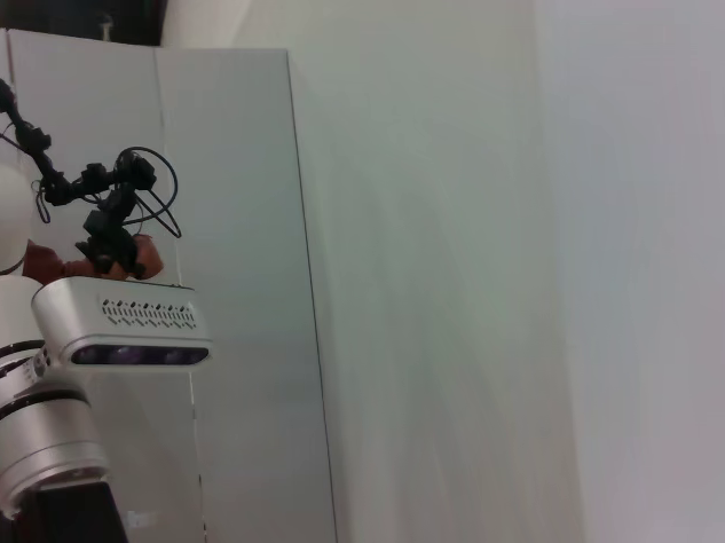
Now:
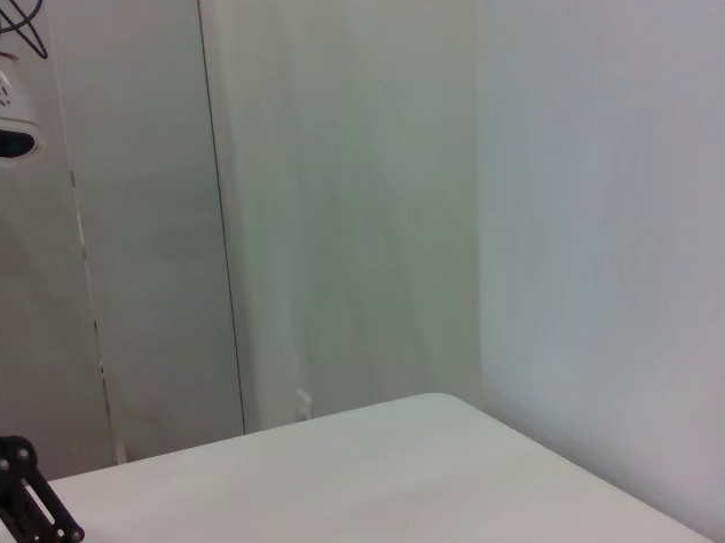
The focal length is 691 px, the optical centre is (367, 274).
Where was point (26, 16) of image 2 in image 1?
[165, 205]
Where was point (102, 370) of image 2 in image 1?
[205, 527]
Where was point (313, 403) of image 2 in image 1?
out of view
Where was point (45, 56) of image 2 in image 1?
[179, 236]
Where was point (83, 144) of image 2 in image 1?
[204, 312]
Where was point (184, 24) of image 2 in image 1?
[298, 206]
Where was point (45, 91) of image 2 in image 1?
[175, 266]
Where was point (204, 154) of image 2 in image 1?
[309, 318]
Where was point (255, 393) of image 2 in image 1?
out of view
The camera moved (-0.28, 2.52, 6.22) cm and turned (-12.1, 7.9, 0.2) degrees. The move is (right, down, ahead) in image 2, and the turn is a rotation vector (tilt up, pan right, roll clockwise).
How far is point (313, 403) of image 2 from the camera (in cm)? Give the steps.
Match in image 1: out of view, so can't triangulate
Depth by eye ≈ 130.0 cm
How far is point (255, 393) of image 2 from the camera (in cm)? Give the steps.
Match in image 1: out of view, so can't triangulate
Depth by eye ≈ 154.5 cm
